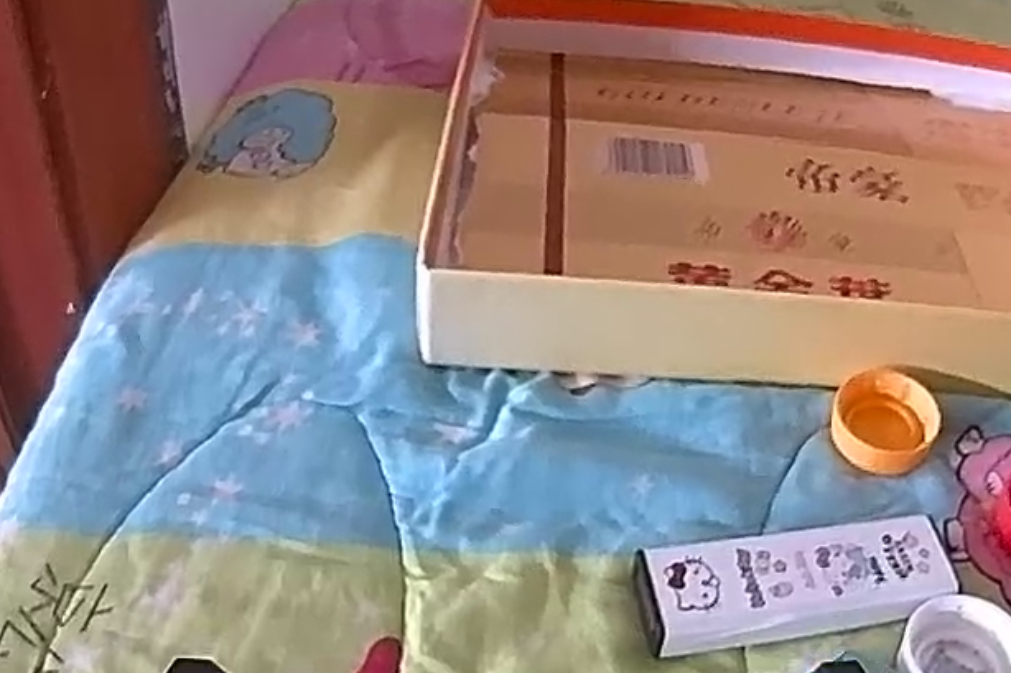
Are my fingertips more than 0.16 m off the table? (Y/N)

N

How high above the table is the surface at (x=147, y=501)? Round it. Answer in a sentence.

Relative to the table, the height of the surface at (x=147, y=501) is 0.00 m.

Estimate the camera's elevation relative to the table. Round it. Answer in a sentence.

The lens's height over the table is 0.19 m.

